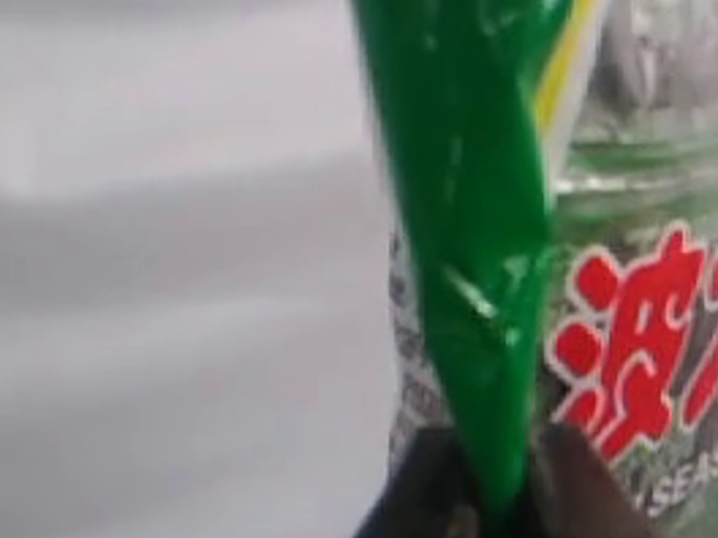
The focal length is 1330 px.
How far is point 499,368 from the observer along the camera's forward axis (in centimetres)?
10.3

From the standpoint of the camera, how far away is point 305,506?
2.427 feet

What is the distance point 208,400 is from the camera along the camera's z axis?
71.3 centimetres

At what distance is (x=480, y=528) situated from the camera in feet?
0.32

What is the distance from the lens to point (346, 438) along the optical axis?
720 millimetres

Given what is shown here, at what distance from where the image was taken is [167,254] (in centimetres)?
67.5

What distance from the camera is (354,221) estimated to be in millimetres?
662

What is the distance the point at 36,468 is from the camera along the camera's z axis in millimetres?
734
